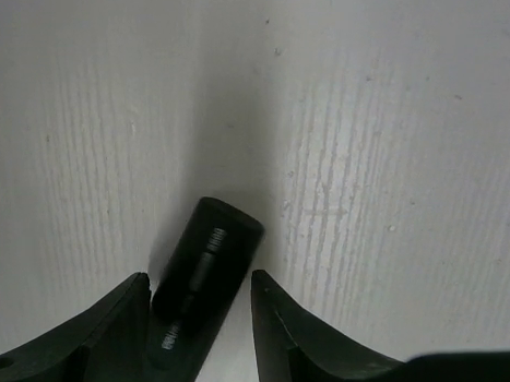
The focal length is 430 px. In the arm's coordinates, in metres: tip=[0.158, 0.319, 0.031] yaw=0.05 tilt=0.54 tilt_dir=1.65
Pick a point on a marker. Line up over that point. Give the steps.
Marker: at (200, 287)
Going straight down, the gripper lands at: (200, 280)
Gap right in the image ≈ 0.001 m
Gap up in the image ≈ 0.003 m
Image right, in the arm's axes = (cos(yaw), sin(yaw)) = (cos(0.05), sin(0.05)) = (0.999, 0.050)
Image up, in the arm's axes = (-sin(yaw), cos(yaw)) = (-0.050, 0.999)
Move = gap right * image right + gap up * image up = 0.001 * (0.999, 0.050) + 0.003 * (-0.050, 0.999) = (0.001, 0.003) m
Goal = tip + move = (0.158, 0.319) + (0.001, 0.003) = (0.159, 0.322) m
Distance to move = sqrt(0.001^2 + 0.003^2) = 0.003 m
Lined up already (within 0.02 m)? 0.003 < 0.02, so yes
